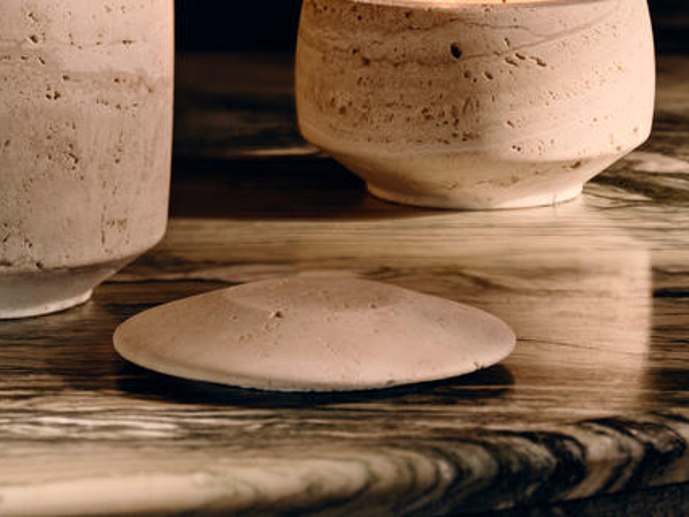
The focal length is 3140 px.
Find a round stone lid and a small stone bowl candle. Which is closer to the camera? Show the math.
Round stone lid: at (313, 335), depth ≈ 89.8 cm
Small stone bowl candle: at (473, 79), depth ≈ 104.1 cm
Depths: 89.8 < 104.1
Closer to the camera: round stone lid
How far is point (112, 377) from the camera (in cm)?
90.3
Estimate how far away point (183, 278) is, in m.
1.003
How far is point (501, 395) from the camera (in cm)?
88.5
